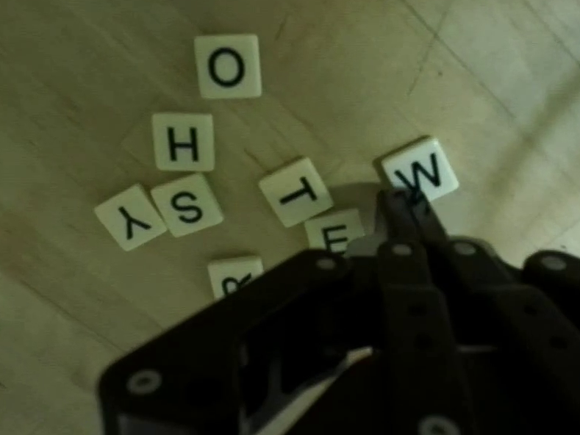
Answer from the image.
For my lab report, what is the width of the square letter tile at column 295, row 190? approx. 1.9cm
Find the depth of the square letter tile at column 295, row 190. approx. 17.6cm
